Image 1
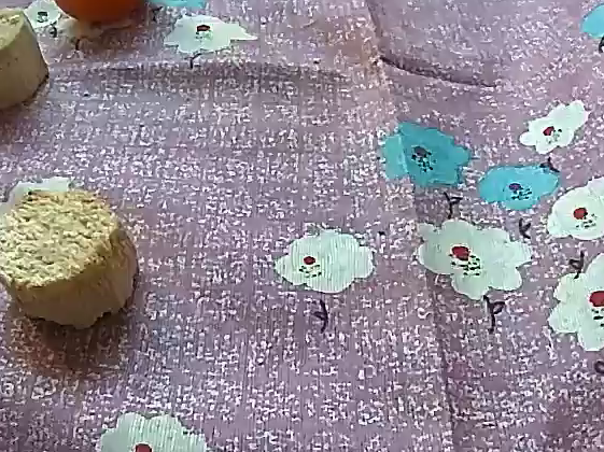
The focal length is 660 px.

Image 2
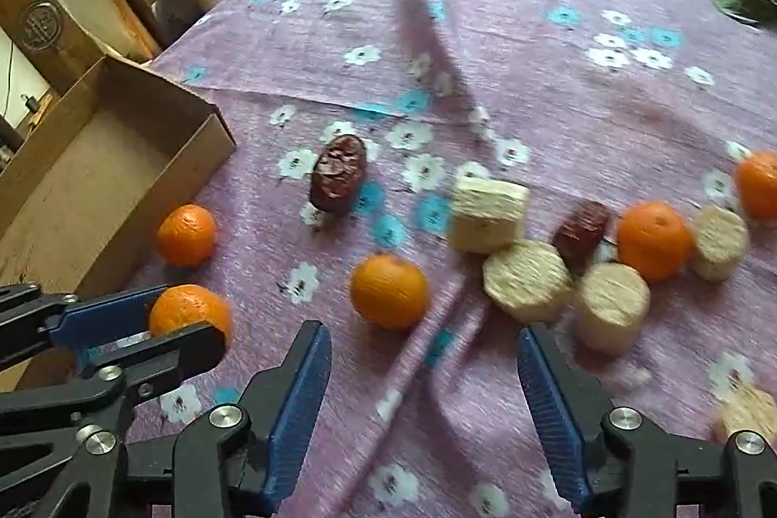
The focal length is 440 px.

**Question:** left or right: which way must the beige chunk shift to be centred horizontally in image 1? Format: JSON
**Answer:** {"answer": "right"}

